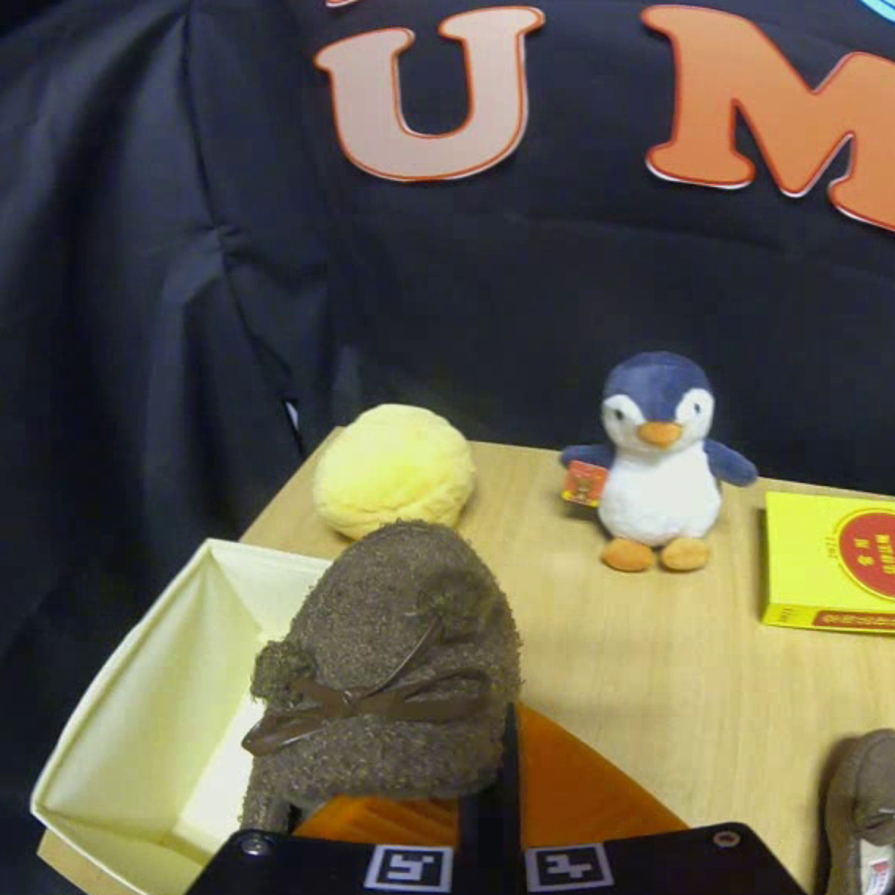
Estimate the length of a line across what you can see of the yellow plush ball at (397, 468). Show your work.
Real size ≈ 16.0 cm
Opposite edges: (313, 481), (472, 457)
Size in the image = √((472 - 313)² + (481 - 457)²) = 161 px
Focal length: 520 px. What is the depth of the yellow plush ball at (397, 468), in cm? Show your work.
Distance = focal length · real size / size in the image = 520 · 16.0 / 161 = 51.7 cm
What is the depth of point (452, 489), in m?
0.506
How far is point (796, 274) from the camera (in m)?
0.470
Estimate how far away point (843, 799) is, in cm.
24.3
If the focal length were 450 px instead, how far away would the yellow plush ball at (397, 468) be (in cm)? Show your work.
Distance = focal length · real size / size in the image = 450 · 16.0 / 161 = 44.7 cm
